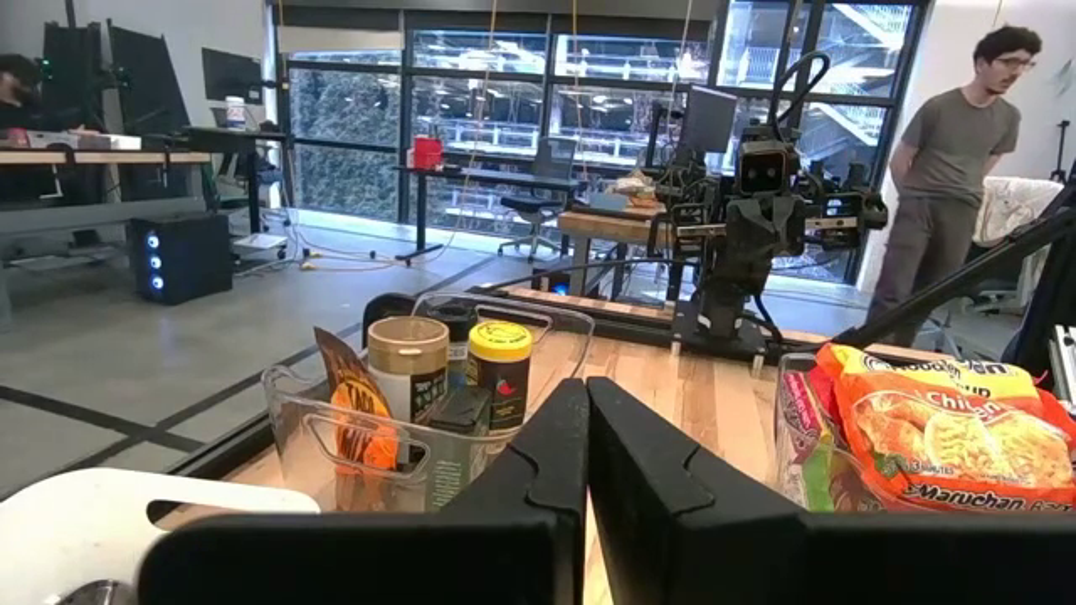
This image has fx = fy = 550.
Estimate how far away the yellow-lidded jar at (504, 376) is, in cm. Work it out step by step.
True size ≈ 4.6 cm
Edge pixels: (468, 374), (529, 378)
Size in pixels = sqrt((529 - 468)^2 + (378 - 374)^2) = 61 px
Distance = focal length * true size / size in pixels = 550 * 4.6 / 61 = 41.5 cm
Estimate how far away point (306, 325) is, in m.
3.123
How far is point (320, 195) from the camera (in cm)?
520.5
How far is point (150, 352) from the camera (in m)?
2.588
